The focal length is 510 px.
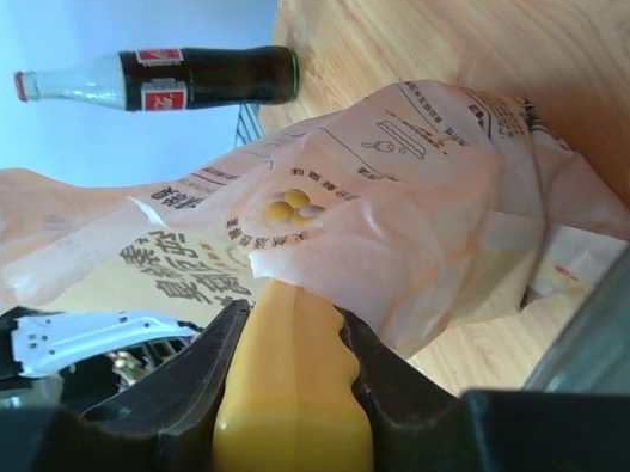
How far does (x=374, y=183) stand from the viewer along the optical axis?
0.195 m

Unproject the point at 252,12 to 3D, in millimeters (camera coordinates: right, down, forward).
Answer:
(-80, -285, 654)

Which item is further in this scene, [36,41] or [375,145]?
[36,41]

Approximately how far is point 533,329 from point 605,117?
125mm

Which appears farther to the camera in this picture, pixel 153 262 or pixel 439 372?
pixel 439 372

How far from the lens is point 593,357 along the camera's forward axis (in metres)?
0.157

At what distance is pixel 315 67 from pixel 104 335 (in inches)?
14.20

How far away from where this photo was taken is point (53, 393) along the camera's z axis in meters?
0.561

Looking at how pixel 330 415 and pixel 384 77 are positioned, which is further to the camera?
pixel 384 77

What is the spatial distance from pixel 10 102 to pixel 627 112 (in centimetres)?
66.2

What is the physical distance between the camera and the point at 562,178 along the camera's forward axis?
24.4cm

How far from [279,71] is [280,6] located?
89 millimetres

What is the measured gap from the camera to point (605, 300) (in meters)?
0.163

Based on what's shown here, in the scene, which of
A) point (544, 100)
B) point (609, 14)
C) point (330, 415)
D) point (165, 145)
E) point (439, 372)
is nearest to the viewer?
point (330, 415)

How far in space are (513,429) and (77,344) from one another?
580mm

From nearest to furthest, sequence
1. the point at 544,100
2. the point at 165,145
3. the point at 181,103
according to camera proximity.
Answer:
the point at 544,100 → the point at 181,103 → the point at 165,145

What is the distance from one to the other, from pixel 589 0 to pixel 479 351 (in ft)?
0.715

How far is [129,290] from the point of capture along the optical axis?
203mm

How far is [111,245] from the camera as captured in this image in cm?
19.8

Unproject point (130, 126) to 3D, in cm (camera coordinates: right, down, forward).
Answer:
(-26.4, -15.7, 72.3)

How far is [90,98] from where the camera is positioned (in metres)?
0.508

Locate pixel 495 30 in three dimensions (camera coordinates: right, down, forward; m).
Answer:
(0.104, -0.118, 0.302)

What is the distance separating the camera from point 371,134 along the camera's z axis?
22.2 centimetres
